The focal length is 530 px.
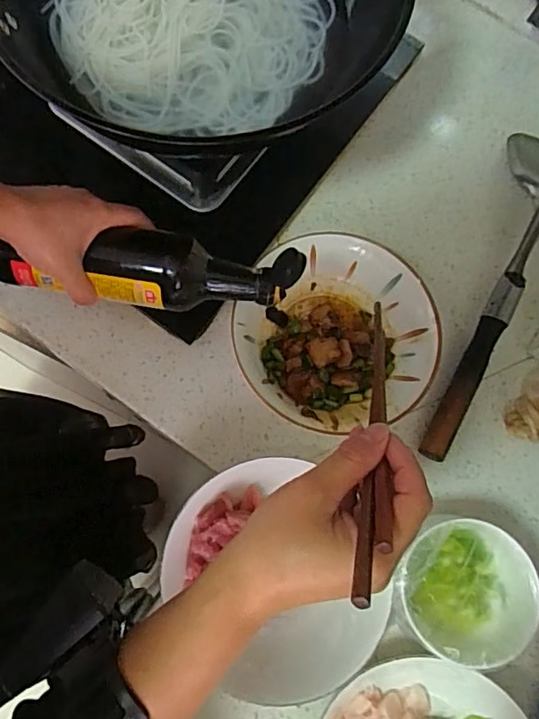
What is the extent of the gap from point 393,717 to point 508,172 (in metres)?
0.52

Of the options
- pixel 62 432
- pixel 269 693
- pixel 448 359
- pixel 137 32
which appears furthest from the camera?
pixel 62 432

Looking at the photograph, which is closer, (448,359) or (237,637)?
(237,637)

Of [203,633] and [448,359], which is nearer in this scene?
[203,633]

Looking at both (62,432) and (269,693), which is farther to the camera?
(62,432)

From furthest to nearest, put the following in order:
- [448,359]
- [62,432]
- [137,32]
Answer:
1. [62,432]
2. [448,359]
3. [137,32]

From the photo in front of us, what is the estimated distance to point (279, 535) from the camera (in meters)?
0.26

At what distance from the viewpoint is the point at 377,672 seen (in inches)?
17.05

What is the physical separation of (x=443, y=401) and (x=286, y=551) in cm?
29.5

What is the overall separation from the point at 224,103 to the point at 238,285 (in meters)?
0.16

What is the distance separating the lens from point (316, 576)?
0.836 feet

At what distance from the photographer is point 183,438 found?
46.9cm

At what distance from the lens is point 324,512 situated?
259mm

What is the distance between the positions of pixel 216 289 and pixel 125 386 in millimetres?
127

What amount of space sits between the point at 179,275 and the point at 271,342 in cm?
11.0

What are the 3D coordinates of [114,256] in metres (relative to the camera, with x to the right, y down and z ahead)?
(-0.127, -0.083, 0.419)

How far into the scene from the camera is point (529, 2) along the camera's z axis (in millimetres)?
588

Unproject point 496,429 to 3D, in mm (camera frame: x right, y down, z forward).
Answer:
(205, 64, 506)

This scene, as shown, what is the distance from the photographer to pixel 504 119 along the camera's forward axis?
587mm

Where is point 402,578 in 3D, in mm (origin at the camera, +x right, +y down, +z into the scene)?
(99, 167, 414)

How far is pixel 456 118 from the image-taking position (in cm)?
58.3

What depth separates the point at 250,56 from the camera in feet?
1.51

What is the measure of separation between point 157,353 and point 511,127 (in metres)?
0.44
